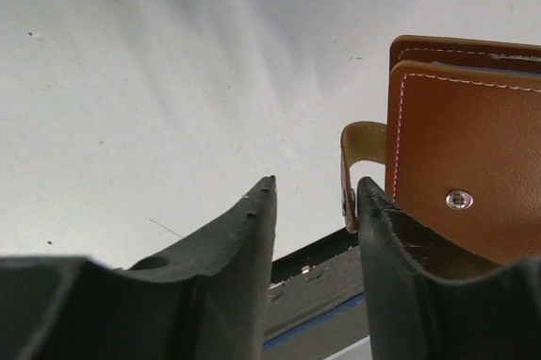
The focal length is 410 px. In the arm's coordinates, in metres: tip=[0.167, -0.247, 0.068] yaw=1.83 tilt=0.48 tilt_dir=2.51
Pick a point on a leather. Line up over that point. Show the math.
Leather: at (506, 136)
Spot straight below the gripper: (269, 111)
Offset right in the picture ≈ 0.042 m
Offset up in the picture ≈ 0.034 m, ignoring height (the point only appears below the landing spot because of the viewpoint)
Picture right, in the arm's axes = (cos(yaw), sin(yaw)) = (cos(1.83), sin(1.83)) = (-0.256, 0.967)
Picture up, in the arm's axes = (-sin(yaw), cos(yaw)) = (-0.967, -0.256)
Move = offset right × picture right + offset up × picture up = 0.042 × (-0.256, 0.967) + 0.034 × (-0.967, -0.256) = (-0.044, 0.032) m
New position = tip + move = (0.167, -0.247) + (-0.044, 0.032) = (0.123, -0.215) m
Length of the move = √((-0.044)² + 0.032²) = 0.054 m
Lined up before moving (within 0.02 m)? 0.054 ≥ 0.02, so no
